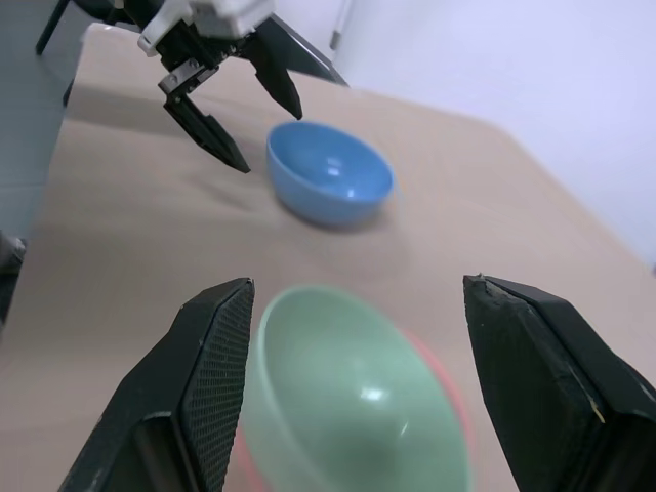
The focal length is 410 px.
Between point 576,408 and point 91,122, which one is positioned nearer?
point 576,408

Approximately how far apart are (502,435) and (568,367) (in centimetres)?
2.5

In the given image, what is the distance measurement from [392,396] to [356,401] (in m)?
0.022

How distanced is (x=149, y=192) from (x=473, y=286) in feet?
0.960

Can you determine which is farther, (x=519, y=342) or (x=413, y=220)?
(x=413, y=220)

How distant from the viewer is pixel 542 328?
0.229 ft

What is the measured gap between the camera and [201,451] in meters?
0.063

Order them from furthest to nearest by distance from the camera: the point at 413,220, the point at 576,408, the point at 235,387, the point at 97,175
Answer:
1. the point at 413,220
2. the point at 97,175
3. the point at 235,387
4. the point at 576,408

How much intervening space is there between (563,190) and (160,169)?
25.17 inches

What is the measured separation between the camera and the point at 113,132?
1.180 feet

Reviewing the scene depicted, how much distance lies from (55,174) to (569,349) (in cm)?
35.1

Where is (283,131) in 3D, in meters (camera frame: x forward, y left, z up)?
(0.382, 0.037, 0.107)

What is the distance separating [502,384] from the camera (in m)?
0.079

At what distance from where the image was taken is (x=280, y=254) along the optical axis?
329mm

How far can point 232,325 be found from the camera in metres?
0.084

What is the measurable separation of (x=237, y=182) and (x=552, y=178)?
58.4cm

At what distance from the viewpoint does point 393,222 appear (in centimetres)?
41.8

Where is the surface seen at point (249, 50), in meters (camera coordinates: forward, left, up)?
(0.318, 0.058, 0.154)

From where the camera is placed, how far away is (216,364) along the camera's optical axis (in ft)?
0.237

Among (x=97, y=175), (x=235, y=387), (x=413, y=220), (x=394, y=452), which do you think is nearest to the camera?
(x=235, y=387)

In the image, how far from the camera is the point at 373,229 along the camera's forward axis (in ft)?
1.304

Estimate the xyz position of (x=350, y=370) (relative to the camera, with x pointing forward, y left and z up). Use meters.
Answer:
(0.245, -0.017, -0.076)

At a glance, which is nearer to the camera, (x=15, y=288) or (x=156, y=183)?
(x=15, y=288)
